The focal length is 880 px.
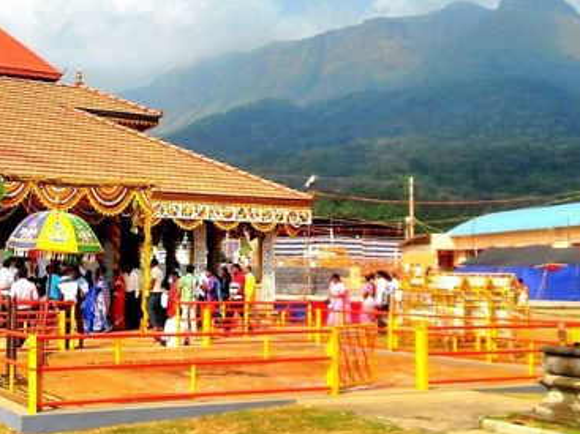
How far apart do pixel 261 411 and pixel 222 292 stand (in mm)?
12282

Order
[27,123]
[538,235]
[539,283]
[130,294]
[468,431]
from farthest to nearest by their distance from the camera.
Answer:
[538,235], [539,283], [27,123], [130,294], [468,431]

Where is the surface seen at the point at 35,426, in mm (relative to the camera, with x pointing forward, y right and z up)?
(8629, -2525, -2086)

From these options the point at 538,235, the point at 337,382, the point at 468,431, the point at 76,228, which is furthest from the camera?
the point at 538,235

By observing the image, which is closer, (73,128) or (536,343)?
(536,343)

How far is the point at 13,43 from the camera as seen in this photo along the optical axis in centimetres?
2883

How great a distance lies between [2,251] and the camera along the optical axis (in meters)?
24.7

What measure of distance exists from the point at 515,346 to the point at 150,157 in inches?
429

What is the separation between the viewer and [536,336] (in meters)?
20.4

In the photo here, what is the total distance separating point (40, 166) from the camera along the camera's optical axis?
842 inches

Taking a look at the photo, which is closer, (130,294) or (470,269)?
(130,294)

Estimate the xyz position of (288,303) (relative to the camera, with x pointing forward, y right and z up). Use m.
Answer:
(18.02, -0.04, -1.78)

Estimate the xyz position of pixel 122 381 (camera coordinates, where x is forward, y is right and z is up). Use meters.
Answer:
(12.18, -2.34, -2.29)

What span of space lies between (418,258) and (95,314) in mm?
36673

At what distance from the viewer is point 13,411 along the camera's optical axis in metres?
8.92

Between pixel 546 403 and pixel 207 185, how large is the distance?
49.3 ft

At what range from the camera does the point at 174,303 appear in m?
16.0

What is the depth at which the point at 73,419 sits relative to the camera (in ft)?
29.0

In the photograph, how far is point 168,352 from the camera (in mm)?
15882

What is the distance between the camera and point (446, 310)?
67.4 ft

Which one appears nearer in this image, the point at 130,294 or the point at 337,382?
the point at 337,382

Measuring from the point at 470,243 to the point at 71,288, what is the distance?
35.3 metres

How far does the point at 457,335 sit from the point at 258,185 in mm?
8391
